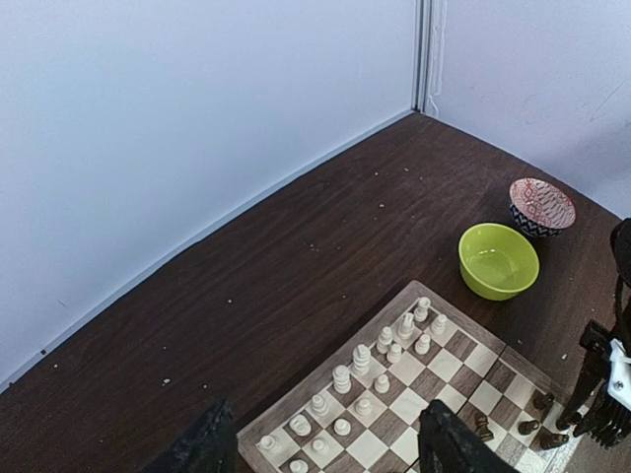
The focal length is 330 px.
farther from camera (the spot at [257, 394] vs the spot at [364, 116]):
the spot at [364, 116]
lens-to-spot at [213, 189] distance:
53 cm
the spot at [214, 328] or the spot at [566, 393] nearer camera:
the spot at [566, 393]
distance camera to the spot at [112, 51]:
30 cm
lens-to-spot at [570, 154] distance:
55 cm
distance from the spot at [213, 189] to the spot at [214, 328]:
24 cm
